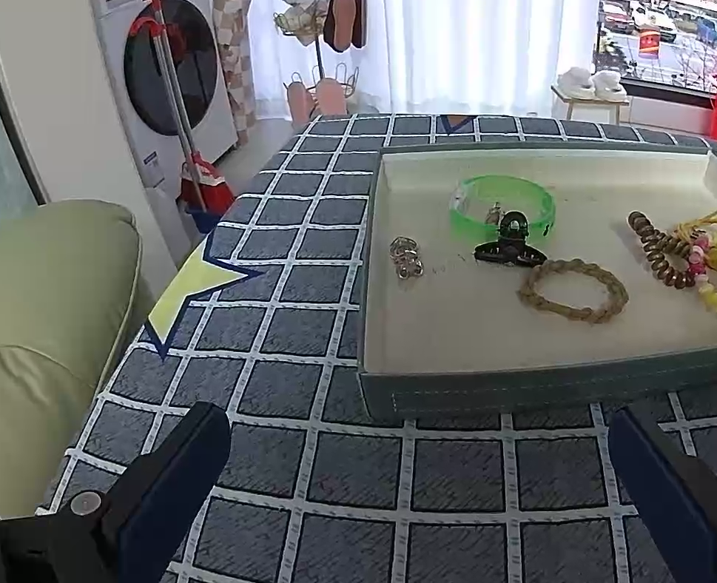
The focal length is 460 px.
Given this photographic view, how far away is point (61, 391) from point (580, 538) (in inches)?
18.13

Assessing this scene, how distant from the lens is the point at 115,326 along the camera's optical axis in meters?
0.469

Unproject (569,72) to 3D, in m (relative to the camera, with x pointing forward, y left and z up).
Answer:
(1.438, -0.773, 0.829)

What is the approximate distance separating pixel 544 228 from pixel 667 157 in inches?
6.14

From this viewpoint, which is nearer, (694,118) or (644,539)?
(644,539)

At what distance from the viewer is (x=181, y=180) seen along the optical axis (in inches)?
53.80

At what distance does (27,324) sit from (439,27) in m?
1.713

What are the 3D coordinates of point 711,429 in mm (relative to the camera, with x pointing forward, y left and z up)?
(159, -162, -68)

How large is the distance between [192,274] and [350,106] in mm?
1786

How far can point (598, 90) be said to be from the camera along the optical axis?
1409 millimetres

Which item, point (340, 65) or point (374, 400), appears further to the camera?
point (340, 65)

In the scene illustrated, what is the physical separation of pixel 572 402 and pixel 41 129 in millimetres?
927

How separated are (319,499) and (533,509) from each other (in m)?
0.087

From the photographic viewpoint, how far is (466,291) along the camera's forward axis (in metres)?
0.249

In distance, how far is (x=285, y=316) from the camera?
25.9cm

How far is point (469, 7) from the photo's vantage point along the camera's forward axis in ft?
4.827

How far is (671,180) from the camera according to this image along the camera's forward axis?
0.305m

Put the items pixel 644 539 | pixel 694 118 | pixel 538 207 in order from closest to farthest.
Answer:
1. pixel 644 539
2. pixel 538 207
3. pixel 694 118

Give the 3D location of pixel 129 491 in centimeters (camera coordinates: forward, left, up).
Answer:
(7.3, 4.4, -3.7)

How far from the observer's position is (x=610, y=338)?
0.208 meters

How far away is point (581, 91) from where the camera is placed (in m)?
1.431

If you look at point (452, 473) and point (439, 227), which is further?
point (439, 227)

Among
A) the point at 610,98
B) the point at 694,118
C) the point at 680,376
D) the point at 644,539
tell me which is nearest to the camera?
the point at 644,539
